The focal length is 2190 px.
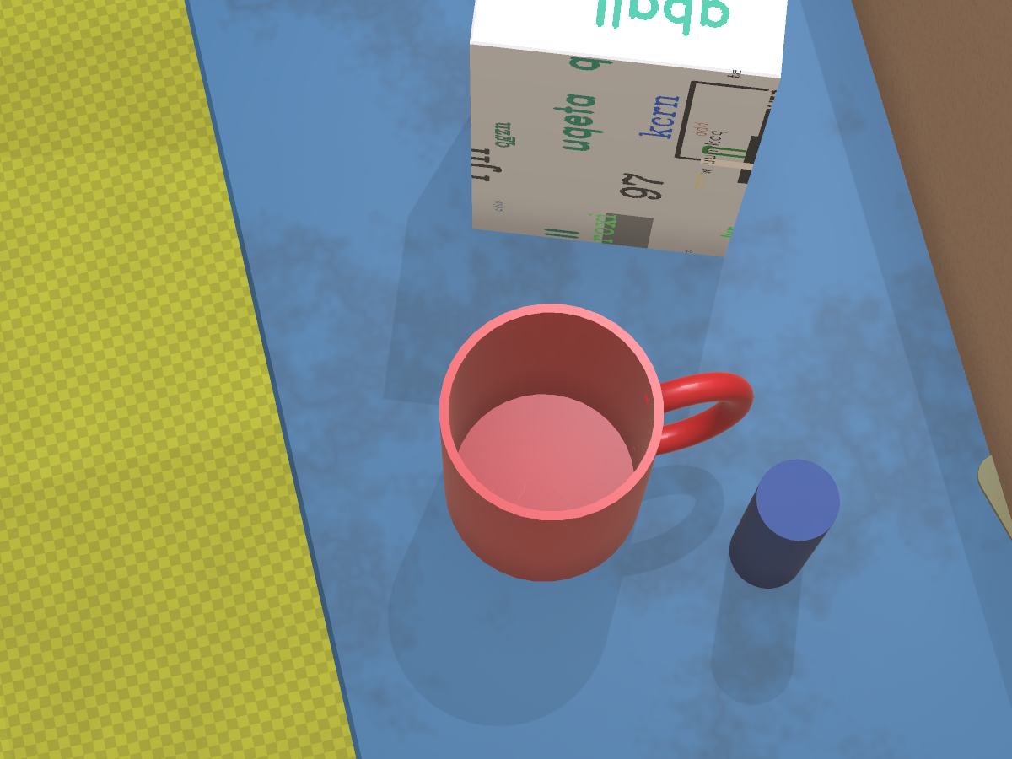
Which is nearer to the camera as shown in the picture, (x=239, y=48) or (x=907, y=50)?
(x=907, y=50)

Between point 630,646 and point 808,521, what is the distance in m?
0.102

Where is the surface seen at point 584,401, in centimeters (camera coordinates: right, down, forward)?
(2.9, 0.8, 80.6)

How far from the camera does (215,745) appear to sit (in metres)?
1.591

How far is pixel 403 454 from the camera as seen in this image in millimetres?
807

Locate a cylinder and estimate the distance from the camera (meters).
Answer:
[783, 523], 0.716 meters

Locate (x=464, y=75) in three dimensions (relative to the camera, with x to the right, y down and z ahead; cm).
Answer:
(-1.6, -11.8, 84.9)

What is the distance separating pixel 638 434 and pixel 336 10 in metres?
0.218

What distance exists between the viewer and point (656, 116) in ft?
2.329

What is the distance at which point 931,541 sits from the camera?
79.9cm

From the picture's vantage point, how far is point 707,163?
0.742 m

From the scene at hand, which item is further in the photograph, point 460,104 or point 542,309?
point 460,104

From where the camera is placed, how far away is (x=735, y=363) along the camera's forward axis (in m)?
0.818

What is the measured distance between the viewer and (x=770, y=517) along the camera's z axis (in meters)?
0.716

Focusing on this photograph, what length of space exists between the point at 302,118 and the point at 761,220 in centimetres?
18.0

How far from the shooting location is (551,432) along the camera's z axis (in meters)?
0.805

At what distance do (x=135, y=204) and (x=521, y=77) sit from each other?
3.470 feet

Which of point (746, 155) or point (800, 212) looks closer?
point (746, 155)
